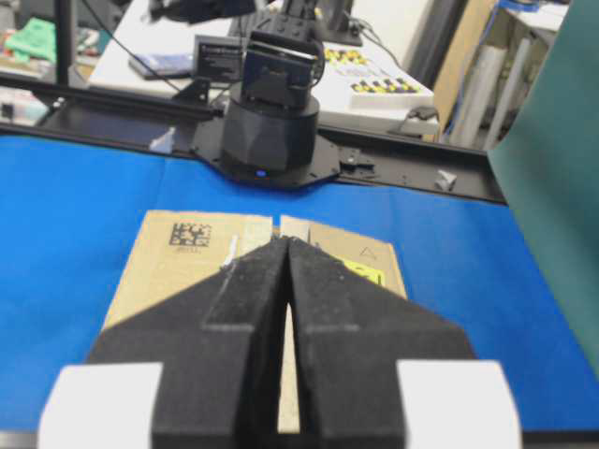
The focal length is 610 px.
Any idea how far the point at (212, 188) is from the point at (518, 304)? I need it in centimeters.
38.6
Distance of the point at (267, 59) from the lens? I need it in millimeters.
707
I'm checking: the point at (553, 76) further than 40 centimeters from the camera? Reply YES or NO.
YES
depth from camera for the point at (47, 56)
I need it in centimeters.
282.4
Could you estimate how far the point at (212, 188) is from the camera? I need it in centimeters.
76.5
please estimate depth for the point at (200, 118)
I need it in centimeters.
94.5
